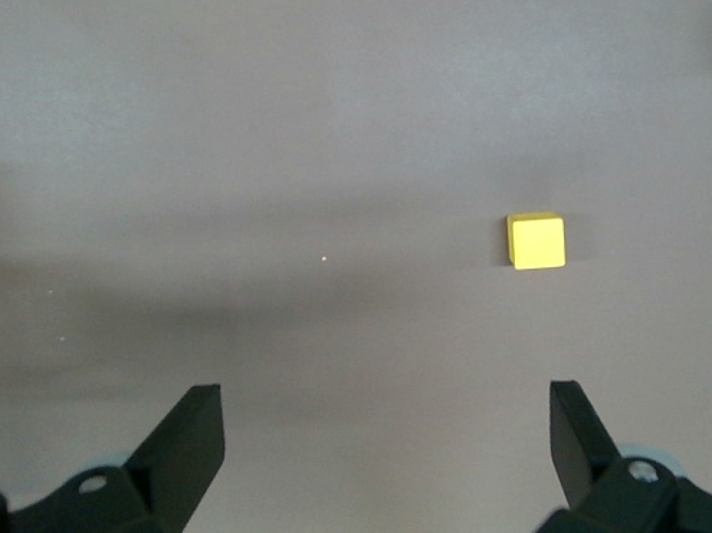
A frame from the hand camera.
(1) Please estimate the fingertips' distance from the yellow block.
[A] 73.7 cm
[B] 40.3 cm
Solution: B
